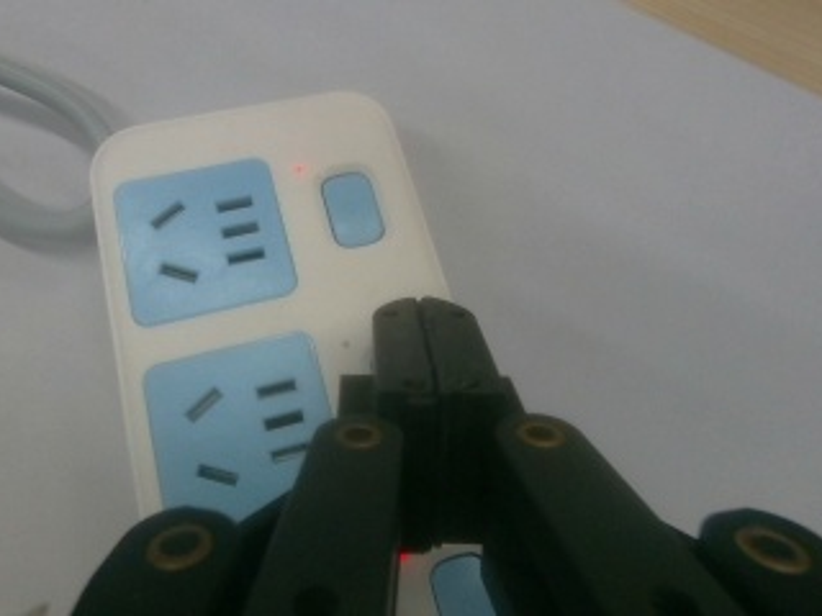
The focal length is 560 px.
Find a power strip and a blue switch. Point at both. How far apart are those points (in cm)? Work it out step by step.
Power strip: pixel (265, 237), depth ≈ 12.1 cm
Blue switch: pixel (353, 209), depth ≈ 12.5 cm
Gap in the image plane ≈ 2.0 cm
Depth gap = 12.5 − 12.1 = 0.4 cm
Distance = √(gap in the image plane² + depth gap²) = √(2.0² + 0.4²) = 2.0 cm
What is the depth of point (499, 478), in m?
0.071
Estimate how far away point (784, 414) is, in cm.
15.1
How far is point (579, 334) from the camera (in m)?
0.153
